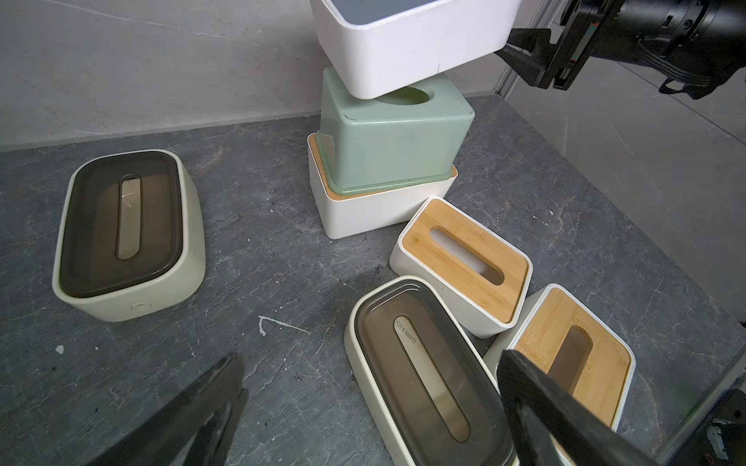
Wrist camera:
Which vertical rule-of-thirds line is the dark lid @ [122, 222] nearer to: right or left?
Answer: left
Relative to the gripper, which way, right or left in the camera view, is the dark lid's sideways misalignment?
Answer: left
